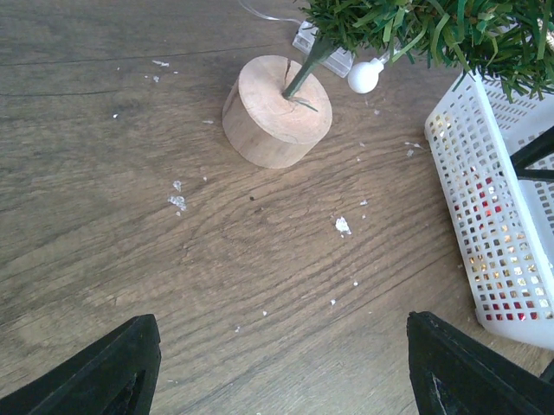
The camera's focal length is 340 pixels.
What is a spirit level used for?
A spirit level is used to check whether a surface is perfectly horizontal or vertical.

How much more distant from the viewpoint is the point at <303, 127> than the point at <45, 291>, in cm?
7.9 cm

What is the depth value of the white ball seen at <363, 77>, in cm?
17.0 cm

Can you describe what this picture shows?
A small artificial tree on a round wooden base stands on a wood-grain surface scattered with white bits, beside a white perforated basket, with dark gripper fingers at the bottom edge.

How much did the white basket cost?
Can't tell from the photo

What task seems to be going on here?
Possibly tidying up decorations

How much farther than the point at <376, 397> is the point at <334, 152> from the camera, in cm?
7.7 cm

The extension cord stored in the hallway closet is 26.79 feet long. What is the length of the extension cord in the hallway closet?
The extension cord is 26.79 feet long.

